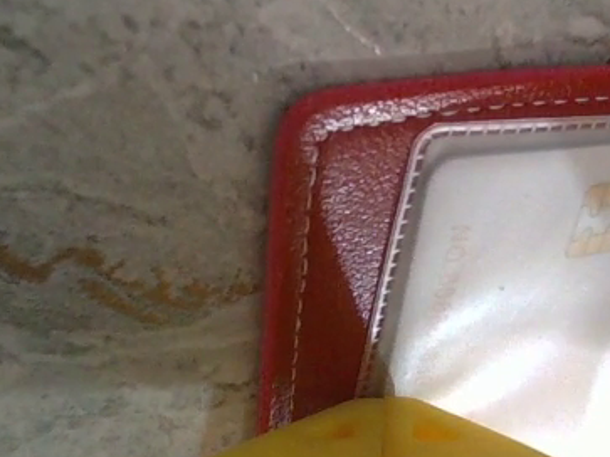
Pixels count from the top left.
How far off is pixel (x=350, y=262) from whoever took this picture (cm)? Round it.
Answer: around 8 cm
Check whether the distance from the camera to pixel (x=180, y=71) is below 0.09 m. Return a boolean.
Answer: true
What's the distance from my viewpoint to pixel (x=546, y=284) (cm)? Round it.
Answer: around 9 cm
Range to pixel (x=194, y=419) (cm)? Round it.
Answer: around 9 cm
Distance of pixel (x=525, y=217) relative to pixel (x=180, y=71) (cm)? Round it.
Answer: around 5 cm
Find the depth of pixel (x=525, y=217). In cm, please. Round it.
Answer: around 8 cm
